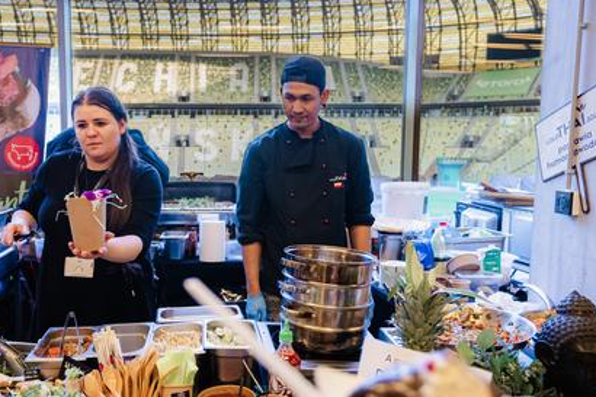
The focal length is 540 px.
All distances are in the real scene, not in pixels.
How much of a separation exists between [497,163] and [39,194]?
4474mm

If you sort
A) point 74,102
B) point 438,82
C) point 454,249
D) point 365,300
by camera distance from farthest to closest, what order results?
point 438,82 → point 454,249 → point 74,102 → point 365,300

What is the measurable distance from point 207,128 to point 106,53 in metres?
1.16

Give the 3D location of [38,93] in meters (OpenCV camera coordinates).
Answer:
(-1.96, -0.79, 4.14)

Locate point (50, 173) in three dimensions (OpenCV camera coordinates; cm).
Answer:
(-123, -12, 270)

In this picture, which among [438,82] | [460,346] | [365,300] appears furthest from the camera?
[438,82]

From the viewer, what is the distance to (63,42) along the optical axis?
4.74 meters

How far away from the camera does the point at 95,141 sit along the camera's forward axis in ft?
8.28

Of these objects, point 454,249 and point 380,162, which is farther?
point 380,162

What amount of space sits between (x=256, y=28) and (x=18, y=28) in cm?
216

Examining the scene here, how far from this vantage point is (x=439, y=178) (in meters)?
5.18

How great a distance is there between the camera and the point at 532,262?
323 centimetres

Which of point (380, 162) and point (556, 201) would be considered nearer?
point (556, 201)

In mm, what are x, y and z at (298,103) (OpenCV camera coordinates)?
(5, -467, 2714)

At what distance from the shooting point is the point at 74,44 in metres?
4.84

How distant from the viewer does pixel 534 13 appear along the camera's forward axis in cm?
510

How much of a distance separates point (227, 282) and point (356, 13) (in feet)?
10.7

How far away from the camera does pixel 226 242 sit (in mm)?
4082

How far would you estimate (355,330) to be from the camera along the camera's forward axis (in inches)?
66.6

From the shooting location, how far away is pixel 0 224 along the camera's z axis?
12.1ft

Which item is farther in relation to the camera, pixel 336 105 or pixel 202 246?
pixel 336 105

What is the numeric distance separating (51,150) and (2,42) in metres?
1.52

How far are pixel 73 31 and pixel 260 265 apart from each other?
10.4 feet
